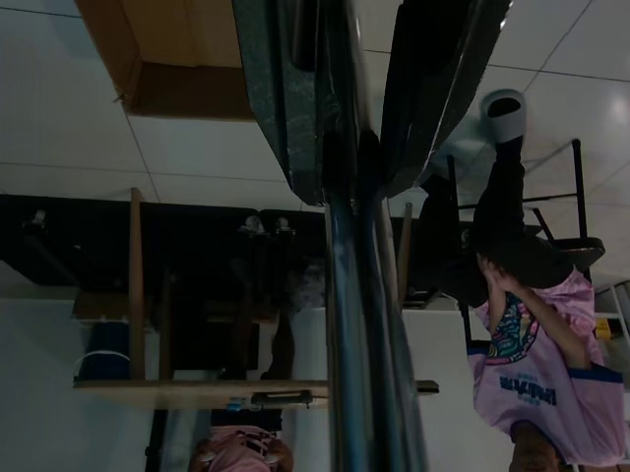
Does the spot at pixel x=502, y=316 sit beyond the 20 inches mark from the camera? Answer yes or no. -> Yes
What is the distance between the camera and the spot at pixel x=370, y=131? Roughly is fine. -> 4 inches
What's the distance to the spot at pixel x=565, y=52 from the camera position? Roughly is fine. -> 37 inches
